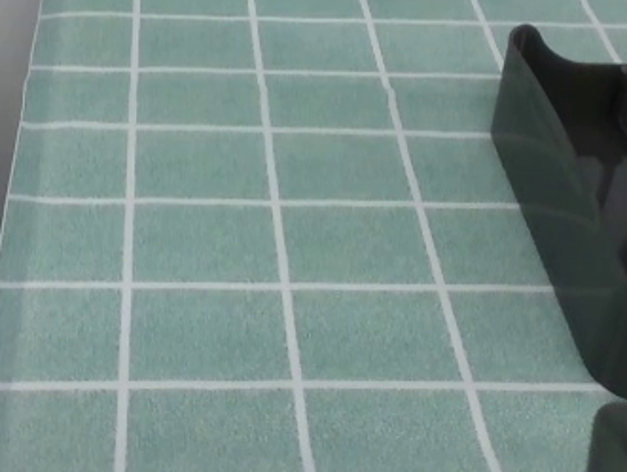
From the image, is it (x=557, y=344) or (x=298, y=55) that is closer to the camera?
(x=557, y=344)

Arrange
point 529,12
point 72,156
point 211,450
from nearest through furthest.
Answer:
point 211,450 < point 72,156 < point 529,12

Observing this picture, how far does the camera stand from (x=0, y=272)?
0.373 metres

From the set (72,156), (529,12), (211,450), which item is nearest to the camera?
(211,450)

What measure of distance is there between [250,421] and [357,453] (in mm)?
32

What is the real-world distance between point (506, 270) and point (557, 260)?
0.70 inches

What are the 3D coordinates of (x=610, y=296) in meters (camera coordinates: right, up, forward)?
(0.087, -0.018, 0.344)

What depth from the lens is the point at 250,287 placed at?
1.240 feet

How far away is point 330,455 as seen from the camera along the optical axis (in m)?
0.328

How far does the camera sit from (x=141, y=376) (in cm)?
34.4

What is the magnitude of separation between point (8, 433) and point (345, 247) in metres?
0.134

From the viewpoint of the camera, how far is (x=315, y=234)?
401 millimetres

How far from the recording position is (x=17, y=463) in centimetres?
31.5

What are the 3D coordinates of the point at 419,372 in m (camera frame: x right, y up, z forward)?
(0.032, -0.042, 0.355)

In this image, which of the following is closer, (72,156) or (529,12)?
(72,156)

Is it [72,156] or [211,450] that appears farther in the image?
[72,156]

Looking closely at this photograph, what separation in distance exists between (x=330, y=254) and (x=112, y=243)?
75 millimetres

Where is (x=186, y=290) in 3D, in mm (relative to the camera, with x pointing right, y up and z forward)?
(-42, -18, 374)

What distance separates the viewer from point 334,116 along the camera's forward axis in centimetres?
46.0

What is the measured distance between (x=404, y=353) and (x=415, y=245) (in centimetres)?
5.3

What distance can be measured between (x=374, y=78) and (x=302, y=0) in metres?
0.073

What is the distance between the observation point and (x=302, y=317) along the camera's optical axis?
0.369 meters

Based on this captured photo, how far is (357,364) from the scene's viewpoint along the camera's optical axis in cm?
35.5
